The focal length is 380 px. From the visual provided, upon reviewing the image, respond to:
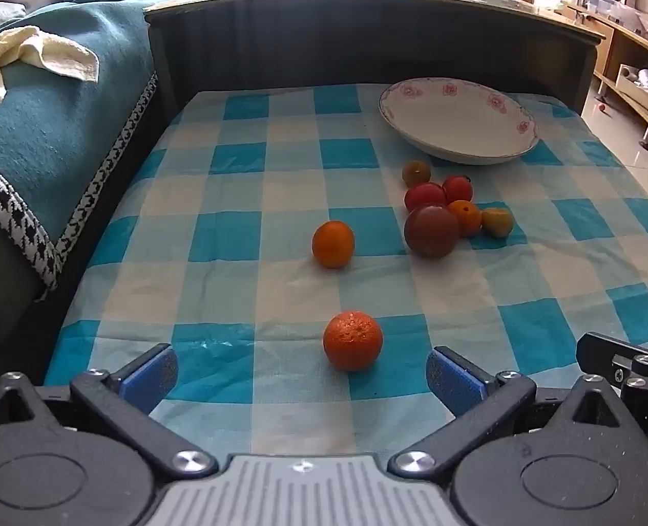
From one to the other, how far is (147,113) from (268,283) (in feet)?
1.047

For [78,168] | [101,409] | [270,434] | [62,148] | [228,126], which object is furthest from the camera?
[228,126]

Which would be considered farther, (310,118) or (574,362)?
(310,118)

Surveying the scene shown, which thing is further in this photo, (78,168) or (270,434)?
(78,168)

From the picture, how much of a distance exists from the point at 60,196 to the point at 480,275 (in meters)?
0.334

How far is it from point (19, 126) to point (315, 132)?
298 mm

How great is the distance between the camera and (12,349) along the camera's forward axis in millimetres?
223

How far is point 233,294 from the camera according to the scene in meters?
0.256

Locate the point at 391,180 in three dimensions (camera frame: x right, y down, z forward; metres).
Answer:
(0.064, -0.077, 0.348)

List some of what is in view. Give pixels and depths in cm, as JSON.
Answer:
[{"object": "checked cloth", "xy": [248, 191], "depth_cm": 33.4}]

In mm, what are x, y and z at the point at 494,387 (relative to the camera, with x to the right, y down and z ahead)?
(48, 34, 95)

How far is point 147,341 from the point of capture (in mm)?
226

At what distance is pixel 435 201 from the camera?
0.301 meters

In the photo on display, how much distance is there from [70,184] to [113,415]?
270 millimetres

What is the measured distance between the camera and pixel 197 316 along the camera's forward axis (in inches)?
9.55

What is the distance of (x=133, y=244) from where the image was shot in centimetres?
28.5

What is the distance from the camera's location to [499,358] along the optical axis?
0.223m

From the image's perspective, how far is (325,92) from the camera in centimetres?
45.1
